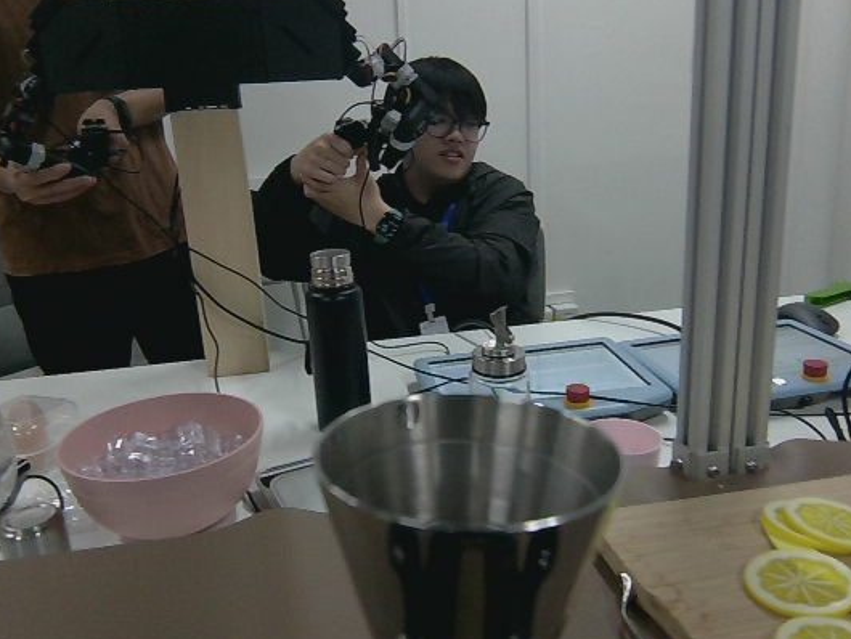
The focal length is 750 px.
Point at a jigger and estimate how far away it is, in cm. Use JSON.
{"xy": [469, 538], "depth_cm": 19.4}
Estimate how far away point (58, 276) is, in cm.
142.0
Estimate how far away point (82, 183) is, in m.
1.188
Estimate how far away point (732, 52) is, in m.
0.511
